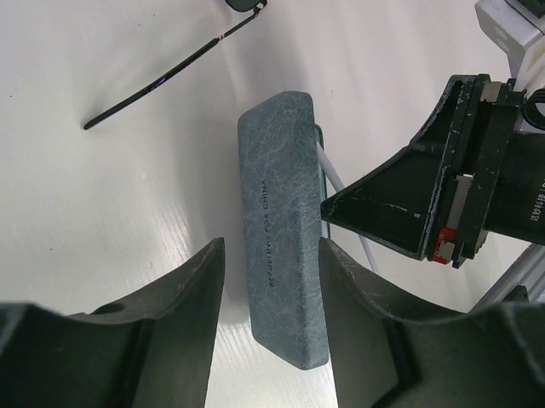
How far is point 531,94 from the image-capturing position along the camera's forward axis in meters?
0.165

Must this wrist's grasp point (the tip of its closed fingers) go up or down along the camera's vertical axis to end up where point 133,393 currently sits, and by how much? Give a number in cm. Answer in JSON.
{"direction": "down", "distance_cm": 1.7}

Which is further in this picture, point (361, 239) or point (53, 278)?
point (361, 239)

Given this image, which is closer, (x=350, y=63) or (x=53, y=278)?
(x=53, y=278)

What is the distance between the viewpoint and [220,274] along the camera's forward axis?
0.435ft

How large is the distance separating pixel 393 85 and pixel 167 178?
27.5 cm

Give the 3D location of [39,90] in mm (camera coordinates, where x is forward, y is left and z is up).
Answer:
(185, 133, 66)

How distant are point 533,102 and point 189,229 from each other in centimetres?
21.3

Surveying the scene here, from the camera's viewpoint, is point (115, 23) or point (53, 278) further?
point (115, 23)

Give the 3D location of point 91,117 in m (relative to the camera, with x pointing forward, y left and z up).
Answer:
(0.199, 0.111, 0.054)

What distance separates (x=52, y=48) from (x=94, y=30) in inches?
1.09

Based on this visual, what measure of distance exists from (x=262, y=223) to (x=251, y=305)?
61 mm

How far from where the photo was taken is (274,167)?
0.642 feet

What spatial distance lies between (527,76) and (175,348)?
0.195m

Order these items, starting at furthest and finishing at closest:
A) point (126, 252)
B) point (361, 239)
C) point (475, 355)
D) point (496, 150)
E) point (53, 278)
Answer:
point (361, 239)
point (126, 252)
point (53, 278)
point (496, 150)
point (475, 355)

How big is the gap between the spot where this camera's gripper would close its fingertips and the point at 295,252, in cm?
3.8

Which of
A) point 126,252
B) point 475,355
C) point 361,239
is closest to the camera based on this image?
point 475,355

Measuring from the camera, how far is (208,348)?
0.358 ft

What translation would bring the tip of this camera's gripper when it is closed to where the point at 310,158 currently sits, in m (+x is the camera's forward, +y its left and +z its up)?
(0.037, -0.021, 0.045)

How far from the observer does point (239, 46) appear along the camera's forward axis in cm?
26.0

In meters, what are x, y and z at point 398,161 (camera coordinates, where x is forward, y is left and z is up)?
(0.202, -0.074, 0.028)

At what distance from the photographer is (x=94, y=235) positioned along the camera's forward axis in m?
0.197

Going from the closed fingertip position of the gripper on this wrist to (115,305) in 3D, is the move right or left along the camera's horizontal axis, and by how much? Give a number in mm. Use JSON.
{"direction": "left", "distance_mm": 35}

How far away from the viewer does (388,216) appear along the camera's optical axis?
0.206 metres

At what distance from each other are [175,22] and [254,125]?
0.321ft

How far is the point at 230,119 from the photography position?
0.253 metres

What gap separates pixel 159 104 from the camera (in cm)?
22.3
